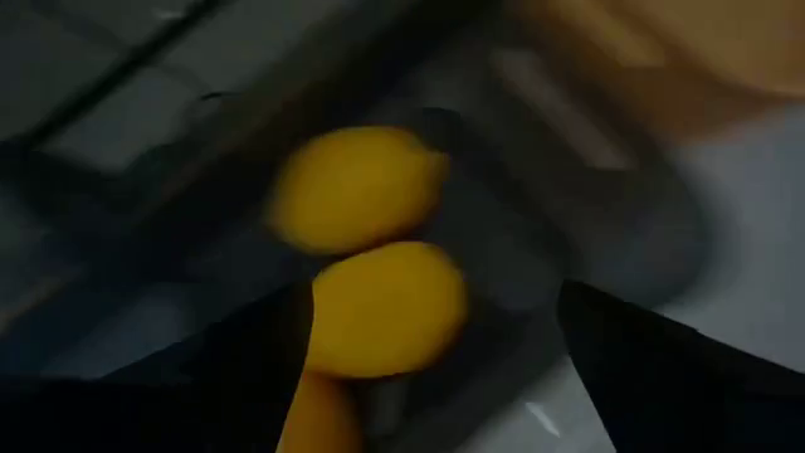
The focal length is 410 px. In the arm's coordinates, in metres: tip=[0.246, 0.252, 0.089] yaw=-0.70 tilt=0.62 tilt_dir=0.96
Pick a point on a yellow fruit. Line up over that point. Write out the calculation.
Yellow fruit: pixel (390, 295)
Where the gripper would land: (441, 314)
Error right in the picture ≈ -0.020 m
Error up in the picture ≈ 0.008 m
Picture right, in the arm's axes = (cos(yaw), sin(yaw)) = (cos(-0.70), sin(-0.70)) = (0.765, -0.644)
Picture up, in the arm's axes = (-sin(yaw), cos(yaw)) = (0.644, 0.765)
Move = error right × picture right + error up × picture up = -0.020 × (0.765, -0.644) + 0.008 × (0.644, 0.765) = (-0.010, 0.019) m
Goal = tip + move = (0.246, 0.252) + (-0.010, 0.019) = (0.236, 0.271) m
Distance to move = √((-0.010)² + 0.019²) = 0.021 m
Lined up already (within 0.02 m)? 0.021 ≥ 0.02, so no
